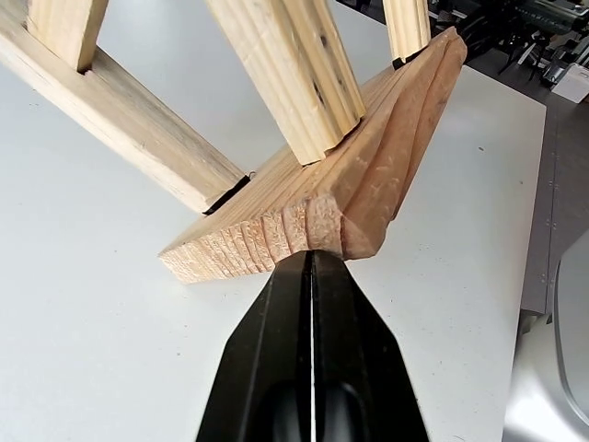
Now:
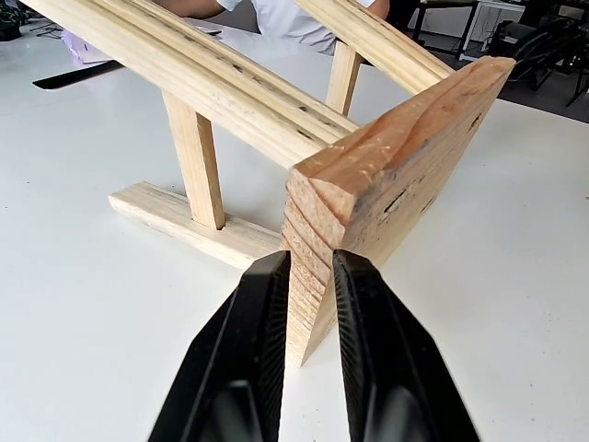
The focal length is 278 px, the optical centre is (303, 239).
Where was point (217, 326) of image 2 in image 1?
on the gripper
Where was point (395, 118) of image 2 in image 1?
moved
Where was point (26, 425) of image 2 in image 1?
out of view
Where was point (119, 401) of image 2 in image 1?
out of view
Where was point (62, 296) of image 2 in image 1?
out of view
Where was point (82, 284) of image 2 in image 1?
out of view
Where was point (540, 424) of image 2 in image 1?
hidden
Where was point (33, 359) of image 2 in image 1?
out of view
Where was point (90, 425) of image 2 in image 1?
out of view
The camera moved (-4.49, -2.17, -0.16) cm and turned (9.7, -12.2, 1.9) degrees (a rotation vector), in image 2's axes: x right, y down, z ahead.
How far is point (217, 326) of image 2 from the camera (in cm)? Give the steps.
In image 1: it moves with the camera, so can't triangulate
Depth ≈ 6.4 cm
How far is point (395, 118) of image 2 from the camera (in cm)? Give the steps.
In image 1: it moved, so can't triangulate
Depth ≈ 12.6 cm
